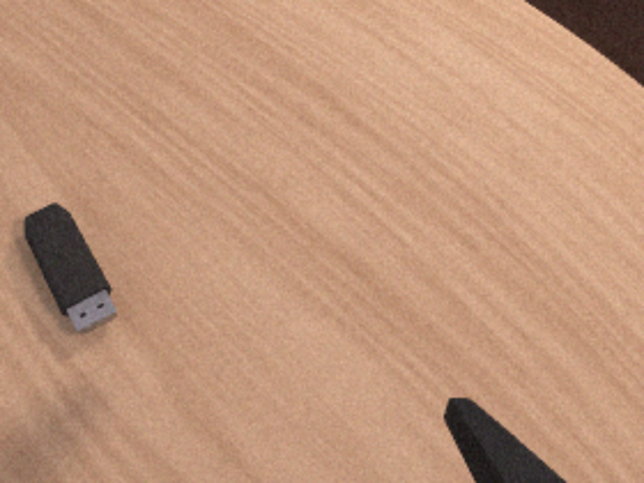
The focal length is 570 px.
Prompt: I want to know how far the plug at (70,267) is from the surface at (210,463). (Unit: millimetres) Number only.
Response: 76

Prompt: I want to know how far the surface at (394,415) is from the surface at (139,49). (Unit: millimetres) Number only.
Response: 189

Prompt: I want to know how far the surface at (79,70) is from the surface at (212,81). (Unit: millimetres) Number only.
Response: 61

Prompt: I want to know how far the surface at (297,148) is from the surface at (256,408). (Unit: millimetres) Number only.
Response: 103

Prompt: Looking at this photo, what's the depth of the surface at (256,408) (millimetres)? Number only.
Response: 163

